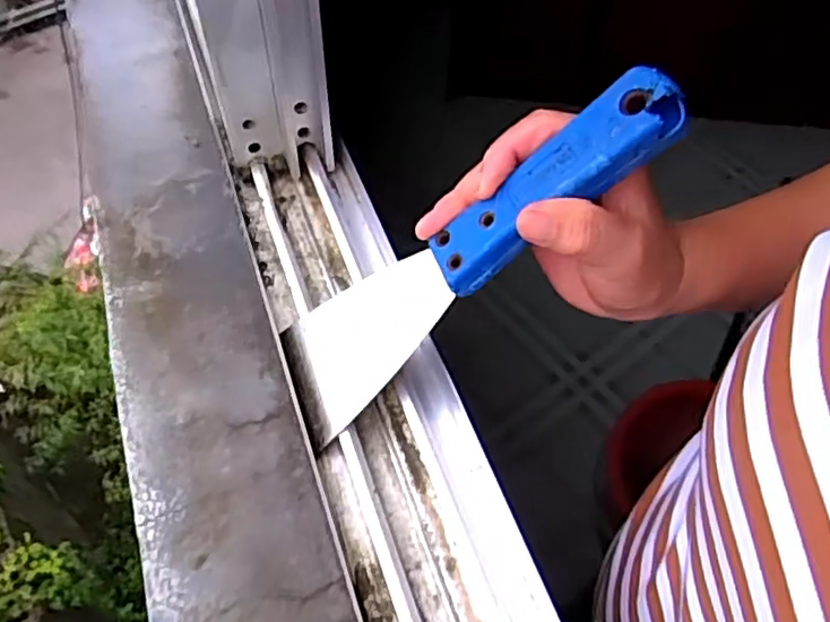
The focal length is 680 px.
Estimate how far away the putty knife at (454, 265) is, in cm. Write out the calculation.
Edge pixels: (299, 395), (664, 74)
Physical size parallel to the image plane ~ 21.9 cm
Apparent size = sqrt((664 - 299)**2 + (395 - 74)**2) = 486 px
Depth = focal length * physical size / apparent size = 680 * 21.9 / 486 = 30.6 cm
